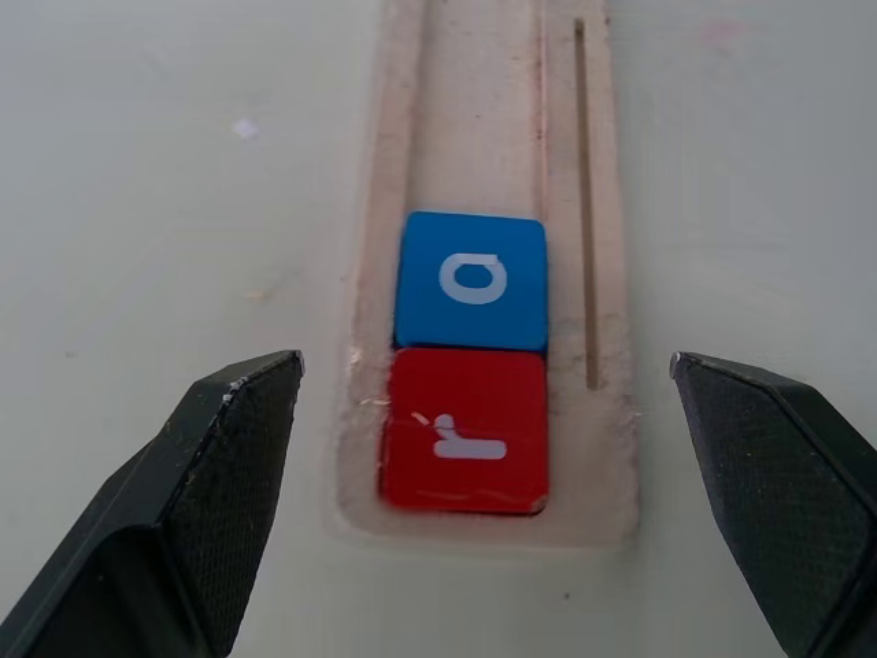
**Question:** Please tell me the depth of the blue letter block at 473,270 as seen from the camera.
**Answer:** 11.7 centimetres.

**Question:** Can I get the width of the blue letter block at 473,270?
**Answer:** 3.2 centimetres.

